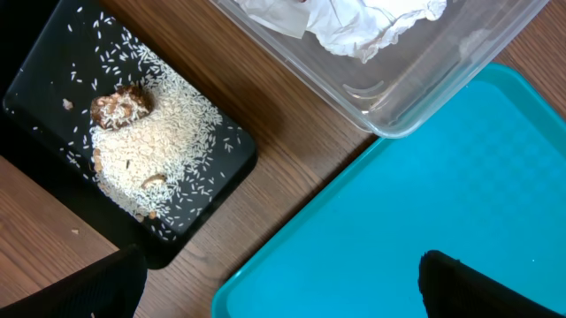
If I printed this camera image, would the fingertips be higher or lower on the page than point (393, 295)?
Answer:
higher
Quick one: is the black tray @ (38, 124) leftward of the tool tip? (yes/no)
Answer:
yes
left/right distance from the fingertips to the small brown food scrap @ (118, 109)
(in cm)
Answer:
16.4 to the left
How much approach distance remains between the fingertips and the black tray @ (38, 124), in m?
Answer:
0.234
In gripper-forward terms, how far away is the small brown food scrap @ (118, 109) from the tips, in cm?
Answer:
20.6
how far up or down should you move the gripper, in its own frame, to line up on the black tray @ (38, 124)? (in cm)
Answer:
3.2 down
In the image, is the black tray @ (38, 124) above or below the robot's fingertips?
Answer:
above
